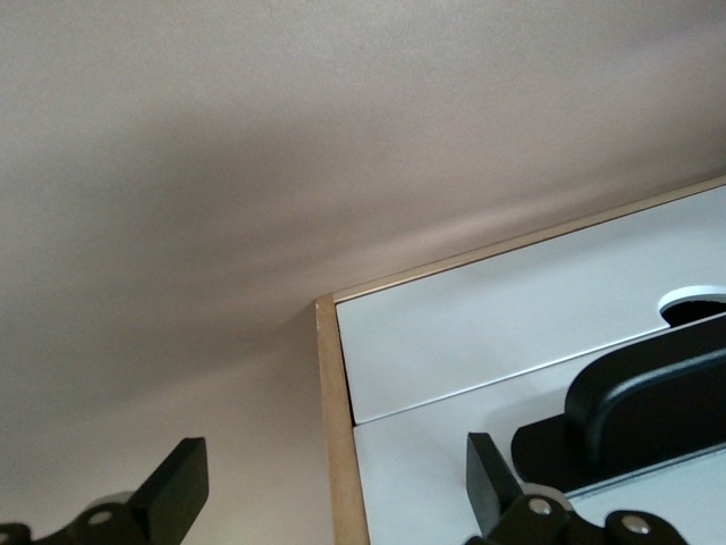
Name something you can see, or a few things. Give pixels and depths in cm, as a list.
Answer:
- panel [454,466]: 17.3 cm

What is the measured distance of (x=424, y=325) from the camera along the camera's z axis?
0.25m

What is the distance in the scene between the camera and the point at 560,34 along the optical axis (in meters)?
0.23

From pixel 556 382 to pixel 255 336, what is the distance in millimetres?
182

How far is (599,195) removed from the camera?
27.9 centimetres

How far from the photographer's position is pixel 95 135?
8.54 inches

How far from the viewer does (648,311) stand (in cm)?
21.3

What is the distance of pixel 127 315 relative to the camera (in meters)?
0.27

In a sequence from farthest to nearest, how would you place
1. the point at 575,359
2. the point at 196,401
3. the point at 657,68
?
the point at 196,401 → the point at 657,68 → the point at 575,359

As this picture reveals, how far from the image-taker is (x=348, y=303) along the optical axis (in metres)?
0.28

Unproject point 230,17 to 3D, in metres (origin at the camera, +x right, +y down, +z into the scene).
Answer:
(-0.063, -0.121, 0.203)

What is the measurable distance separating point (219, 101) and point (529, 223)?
19.5 cm

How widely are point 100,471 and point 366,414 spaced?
0.791ft

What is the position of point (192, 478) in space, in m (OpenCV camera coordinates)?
(-0.055, 0.063, 0.138)

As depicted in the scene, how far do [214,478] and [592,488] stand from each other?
0.29 meters

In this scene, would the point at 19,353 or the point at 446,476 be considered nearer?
the point at 446,476

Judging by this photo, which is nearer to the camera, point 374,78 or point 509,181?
point 374,78

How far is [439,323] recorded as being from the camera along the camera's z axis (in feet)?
0.80
